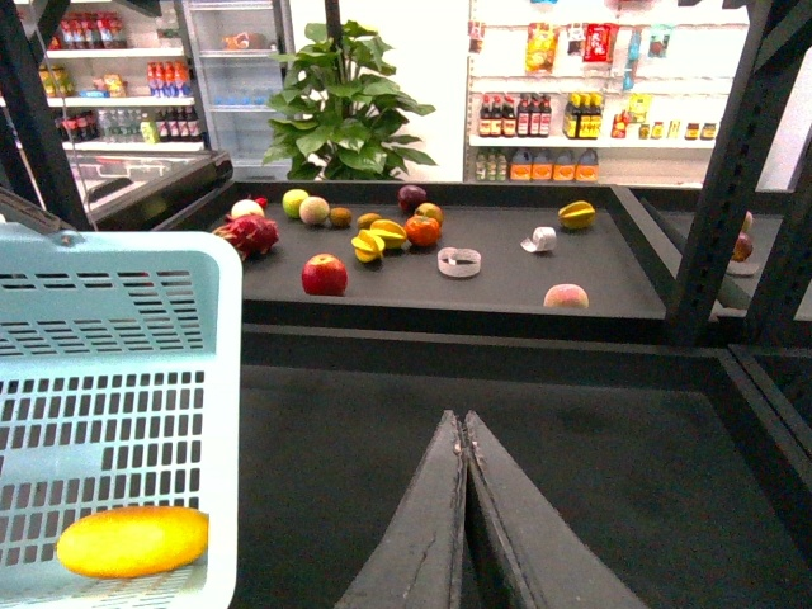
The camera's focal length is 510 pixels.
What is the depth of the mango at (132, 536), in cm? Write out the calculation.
Actual size ≈ 5.5 cm
Endpoints: (132, 506), (132, 577)
Size in pixels = 577 - 506 = 71 px
Distance = focal length × actual size / size in pixels = 510 × 5.5 / 71 = 39.5 cm
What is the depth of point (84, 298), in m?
0.43
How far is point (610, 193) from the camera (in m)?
1.35
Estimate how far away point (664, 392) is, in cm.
74.6
